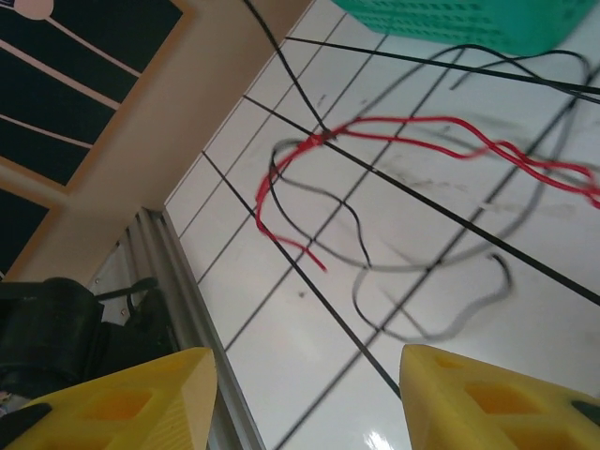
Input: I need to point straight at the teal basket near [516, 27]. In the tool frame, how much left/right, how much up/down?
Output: 12.3 centimetres to the right / 8.2 centimetres up
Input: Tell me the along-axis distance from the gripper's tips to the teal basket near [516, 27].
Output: About 17.6 centimetres
